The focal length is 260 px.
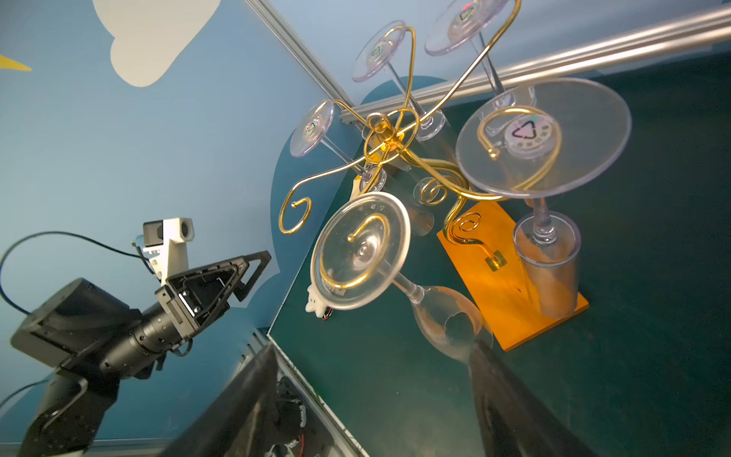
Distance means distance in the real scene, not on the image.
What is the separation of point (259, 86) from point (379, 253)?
2.413 ft

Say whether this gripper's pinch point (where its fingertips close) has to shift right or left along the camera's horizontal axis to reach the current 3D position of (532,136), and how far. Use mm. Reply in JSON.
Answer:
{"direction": "right", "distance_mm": 83}

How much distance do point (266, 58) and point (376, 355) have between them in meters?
0.76

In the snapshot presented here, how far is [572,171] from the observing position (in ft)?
0.36

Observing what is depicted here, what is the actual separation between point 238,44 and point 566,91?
2.559 ft

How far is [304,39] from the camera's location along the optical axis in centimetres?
74.7

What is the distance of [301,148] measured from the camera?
282 millimetres

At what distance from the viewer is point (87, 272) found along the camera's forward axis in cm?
52.8

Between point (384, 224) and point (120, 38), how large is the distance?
72.6 centimetres

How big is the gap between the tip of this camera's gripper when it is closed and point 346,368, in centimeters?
49.5

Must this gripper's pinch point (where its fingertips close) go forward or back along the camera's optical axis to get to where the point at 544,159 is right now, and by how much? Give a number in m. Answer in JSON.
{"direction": "forward", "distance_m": 0.025}

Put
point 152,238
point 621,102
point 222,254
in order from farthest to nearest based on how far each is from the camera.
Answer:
point 222,254
point 152,238
point 621,102

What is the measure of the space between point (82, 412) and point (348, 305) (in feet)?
1.20

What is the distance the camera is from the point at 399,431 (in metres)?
0.41

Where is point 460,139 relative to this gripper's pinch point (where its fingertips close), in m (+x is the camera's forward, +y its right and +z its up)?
(0.055, 0.055, 0.088)

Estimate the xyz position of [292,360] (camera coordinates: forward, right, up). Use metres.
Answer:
(0.621, -0.182, -0.345)

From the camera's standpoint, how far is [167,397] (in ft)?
2.13

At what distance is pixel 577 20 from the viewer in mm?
425

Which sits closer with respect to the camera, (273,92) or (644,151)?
(644,151)

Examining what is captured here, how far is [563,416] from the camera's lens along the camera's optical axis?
30.3 cm

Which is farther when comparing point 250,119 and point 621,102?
point 250,119

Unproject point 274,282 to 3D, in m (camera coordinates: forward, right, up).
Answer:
(0.803, -0.292, -0.216)

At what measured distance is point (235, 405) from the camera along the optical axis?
2.61 inches

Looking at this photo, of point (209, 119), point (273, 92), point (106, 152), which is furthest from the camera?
point (273, 92)

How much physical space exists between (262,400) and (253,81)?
783 millimetres

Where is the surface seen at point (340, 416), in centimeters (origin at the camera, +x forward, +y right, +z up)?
(47.8, -5.0, -36.4)

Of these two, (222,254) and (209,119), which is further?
(222,254)
